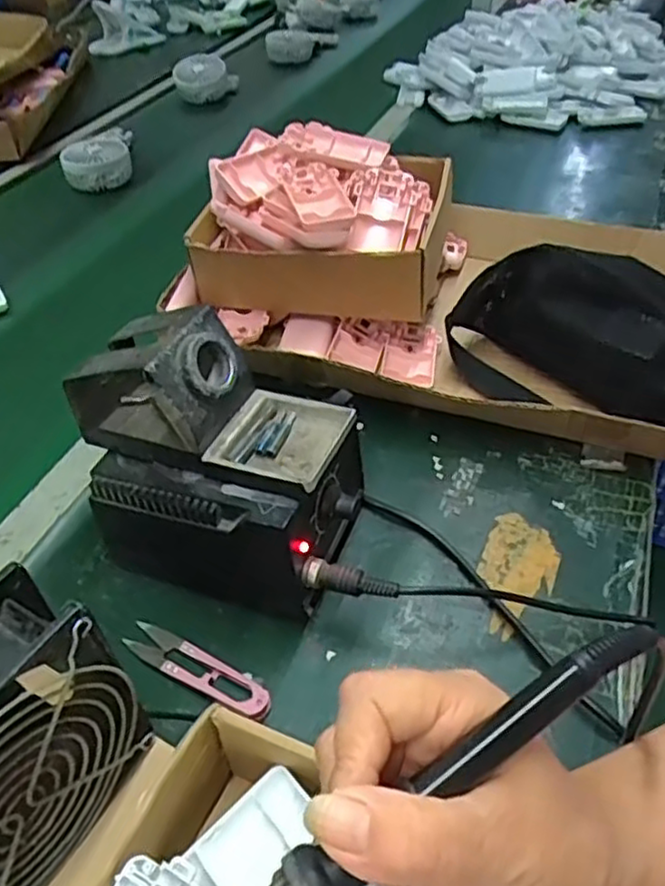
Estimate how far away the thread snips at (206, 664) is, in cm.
41.9
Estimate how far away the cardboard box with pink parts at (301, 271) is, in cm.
64.8
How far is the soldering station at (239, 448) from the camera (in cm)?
43.7
